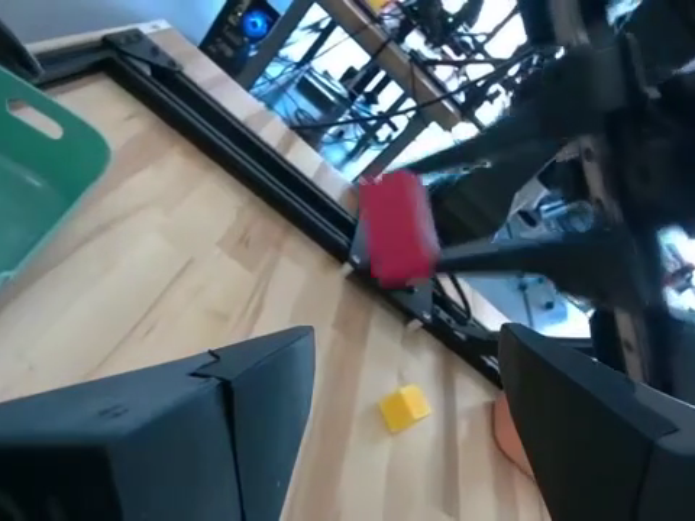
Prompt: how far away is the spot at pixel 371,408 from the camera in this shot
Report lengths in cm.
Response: 42 centimetres

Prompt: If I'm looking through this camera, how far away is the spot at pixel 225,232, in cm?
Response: 43 centimetres

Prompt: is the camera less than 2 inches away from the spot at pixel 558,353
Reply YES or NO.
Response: NO

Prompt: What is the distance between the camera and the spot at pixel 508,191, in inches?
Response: 18 inches

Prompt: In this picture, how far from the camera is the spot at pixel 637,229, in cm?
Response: 17 centimetres

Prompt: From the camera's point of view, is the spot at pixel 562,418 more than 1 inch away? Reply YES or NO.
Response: YES

